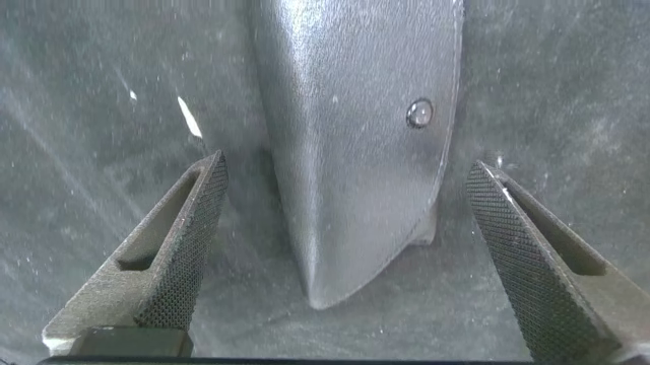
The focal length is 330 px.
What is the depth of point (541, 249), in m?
0.084
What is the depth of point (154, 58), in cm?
12.0
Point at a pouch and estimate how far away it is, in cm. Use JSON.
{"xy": [354, 121], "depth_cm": 10.6}
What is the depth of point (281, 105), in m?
0.106
